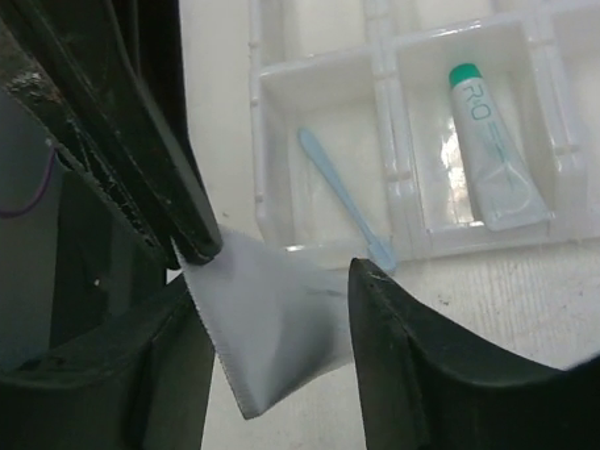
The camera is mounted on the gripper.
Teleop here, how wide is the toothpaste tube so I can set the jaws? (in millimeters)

42 mm.

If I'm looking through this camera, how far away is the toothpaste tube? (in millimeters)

406 mm.

